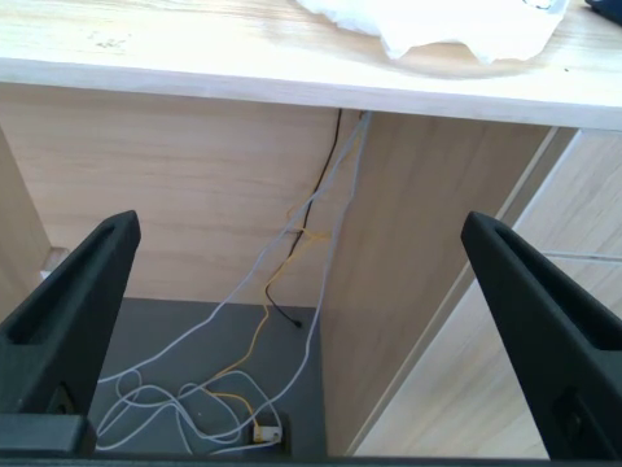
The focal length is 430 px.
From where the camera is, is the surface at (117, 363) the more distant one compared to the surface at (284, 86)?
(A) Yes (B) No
(A)
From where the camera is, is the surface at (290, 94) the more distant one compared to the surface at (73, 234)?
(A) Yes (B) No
(B)
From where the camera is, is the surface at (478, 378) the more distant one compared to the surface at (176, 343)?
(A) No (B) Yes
(A)
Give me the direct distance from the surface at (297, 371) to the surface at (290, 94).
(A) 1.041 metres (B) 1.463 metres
(A)
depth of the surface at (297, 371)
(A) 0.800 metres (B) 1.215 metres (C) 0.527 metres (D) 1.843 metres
(B)
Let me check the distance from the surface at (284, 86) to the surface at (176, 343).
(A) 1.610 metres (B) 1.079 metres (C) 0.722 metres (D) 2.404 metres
(B)
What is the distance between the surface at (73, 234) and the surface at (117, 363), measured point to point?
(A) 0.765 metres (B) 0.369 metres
(B)
